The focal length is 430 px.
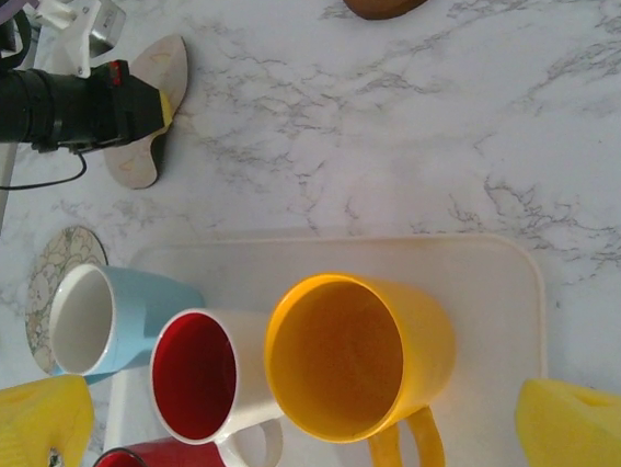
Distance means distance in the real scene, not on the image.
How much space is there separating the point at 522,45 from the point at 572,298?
0.546ft

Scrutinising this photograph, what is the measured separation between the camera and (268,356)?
229 mm

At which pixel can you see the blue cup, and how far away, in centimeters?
(115, 317), 29.6 centimeters

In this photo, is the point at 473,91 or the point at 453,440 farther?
the point at 473,91

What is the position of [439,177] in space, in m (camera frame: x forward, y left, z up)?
(0.301, -0.089, 0.039)

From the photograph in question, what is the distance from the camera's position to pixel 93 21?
0.365 m

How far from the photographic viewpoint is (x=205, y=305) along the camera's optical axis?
1.283 feet

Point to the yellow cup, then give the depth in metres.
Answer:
(334, 355), 0.285 metres

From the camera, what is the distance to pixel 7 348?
570 millimetres

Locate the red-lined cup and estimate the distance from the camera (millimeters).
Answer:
[197,388], 324 millimeters

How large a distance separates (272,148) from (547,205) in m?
0.223

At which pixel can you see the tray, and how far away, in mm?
(498, 284), 266 mm

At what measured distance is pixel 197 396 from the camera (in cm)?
31.9

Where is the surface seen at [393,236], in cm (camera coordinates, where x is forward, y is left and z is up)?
(30.8, -5.9, -0.2)

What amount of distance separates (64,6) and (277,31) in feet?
0.624

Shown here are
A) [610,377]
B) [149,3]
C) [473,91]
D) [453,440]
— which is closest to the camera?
[610,377]

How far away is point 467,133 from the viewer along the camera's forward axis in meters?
0.296

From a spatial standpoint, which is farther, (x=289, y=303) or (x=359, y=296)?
(x=359, y=296)

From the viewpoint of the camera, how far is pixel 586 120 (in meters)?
0.259

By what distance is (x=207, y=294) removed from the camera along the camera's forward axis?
39.2 cm

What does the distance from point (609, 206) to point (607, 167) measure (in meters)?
0.023
